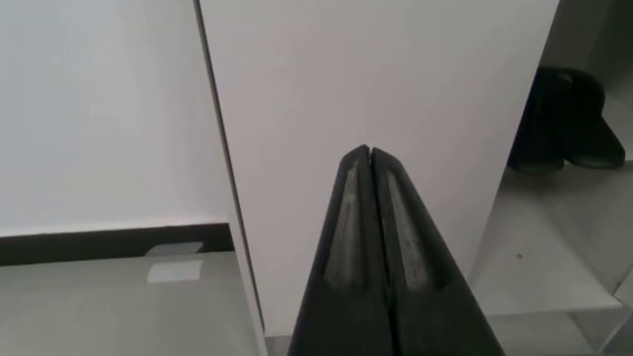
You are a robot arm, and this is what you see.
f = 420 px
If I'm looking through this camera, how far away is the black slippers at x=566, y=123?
That's 43.1 centimeters.
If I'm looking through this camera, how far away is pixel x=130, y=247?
That's 73.2 centimeters.
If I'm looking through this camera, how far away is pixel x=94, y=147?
That's 61.0 centimeters.
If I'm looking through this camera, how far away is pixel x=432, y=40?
That's 28.5 centimeters.
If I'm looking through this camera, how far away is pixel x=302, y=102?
That's 31.4 centimeters.
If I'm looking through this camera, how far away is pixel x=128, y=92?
That's 55.7 centimeters.
